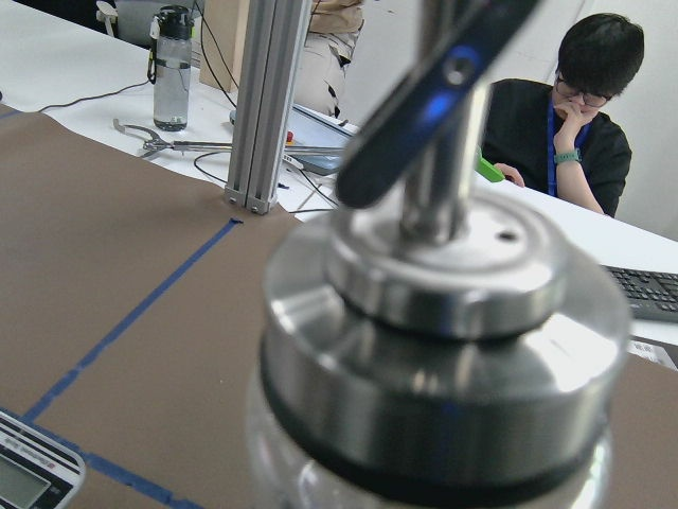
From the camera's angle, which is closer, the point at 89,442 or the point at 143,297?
the point at 89,442

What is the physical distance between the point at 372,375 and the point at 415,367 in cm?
1.0

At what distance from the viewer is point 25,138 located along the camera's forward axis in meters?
0.690

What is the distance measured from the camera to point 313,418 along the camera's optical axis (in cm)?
12.2

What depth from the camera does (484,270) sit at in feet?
0.389

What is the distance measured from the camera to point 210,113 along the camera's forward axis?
3.779 ft

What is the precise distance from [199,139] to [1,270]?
1.992 feet

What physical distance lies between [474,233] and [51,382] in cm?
40.6

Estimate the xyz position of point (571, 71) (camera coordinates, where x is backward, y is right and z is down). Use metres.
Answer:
(-1.227, 0.580, -0.455)

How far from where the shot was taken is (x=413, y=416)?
0.109m

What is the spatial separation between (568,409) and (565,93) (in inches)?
53.66

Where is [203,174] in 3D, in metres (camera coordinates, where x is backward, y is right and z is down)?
(-0.916, -0.255, -0.147)

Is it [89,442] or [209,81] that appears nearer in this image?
[89,442]

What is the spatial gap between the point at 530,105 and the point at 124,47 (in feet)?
3.765

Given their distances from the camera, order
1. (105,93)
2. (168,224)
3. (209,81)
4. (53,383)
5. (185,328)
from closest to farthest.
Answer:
1. (53,383)
2. (185,328)
3. (168,224)
4. (105,93)
5. (209,81)

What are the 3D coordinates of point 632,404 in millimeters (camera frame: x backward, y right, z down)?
(-554, 332, 172)

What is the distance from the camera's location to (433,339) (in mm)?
117

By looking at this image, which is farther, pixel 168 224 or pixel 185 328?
pixel 168 224

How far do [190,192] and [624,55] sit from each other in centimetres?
108.1

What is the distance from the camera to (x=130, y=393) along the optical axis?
415mm

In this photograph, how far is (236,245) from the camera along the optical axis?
611 mm

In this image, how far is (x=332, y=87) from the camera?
4.747 feet

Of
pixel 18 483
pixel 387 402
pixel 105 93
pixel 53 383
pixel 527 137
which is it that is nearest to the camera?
pixel 387 402
